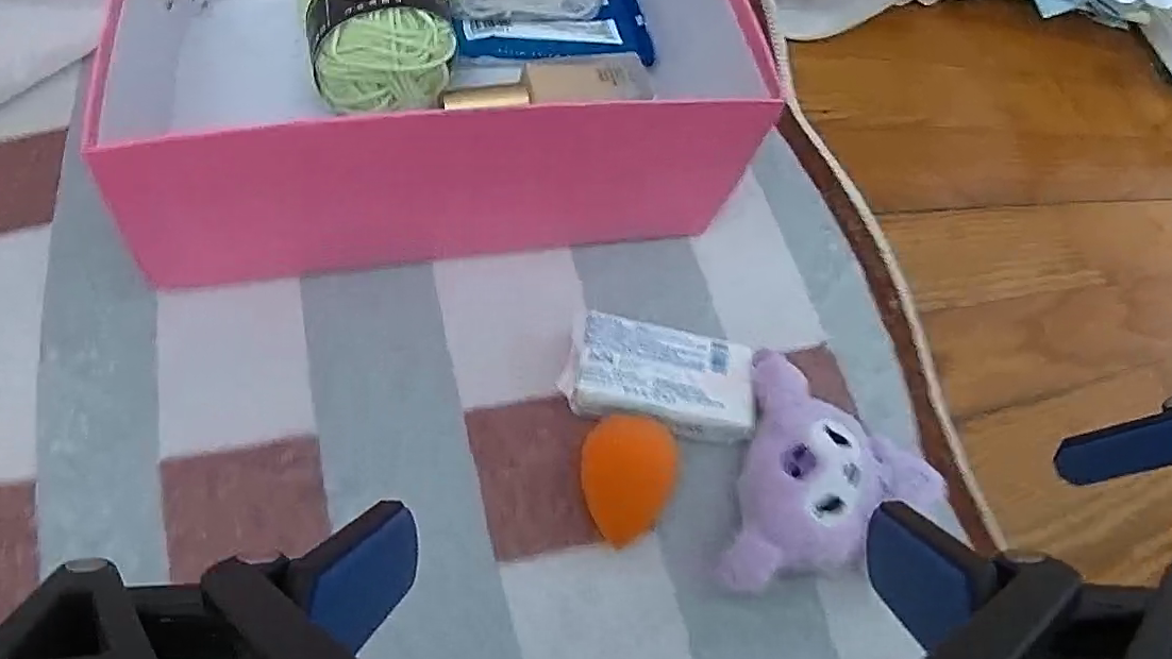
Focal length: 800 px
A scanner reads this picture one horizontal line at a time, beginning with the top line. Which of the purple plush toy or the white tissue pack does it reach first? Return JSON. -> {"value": "the white tissue pack"}
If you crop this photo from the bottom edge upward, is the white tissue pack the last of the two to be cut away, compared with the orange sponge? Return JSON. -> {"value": "yes"}
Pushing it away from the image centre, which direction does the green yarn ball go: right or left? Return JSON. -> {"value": "left"}
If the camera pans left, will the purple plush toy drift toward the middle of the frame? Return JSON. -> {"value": "no"}
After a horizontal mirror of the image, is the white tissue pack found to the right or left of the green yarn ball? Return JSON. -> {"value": "left"}
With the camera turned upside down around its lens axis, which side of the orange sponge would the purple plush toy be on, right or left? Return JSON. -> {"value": "left"}
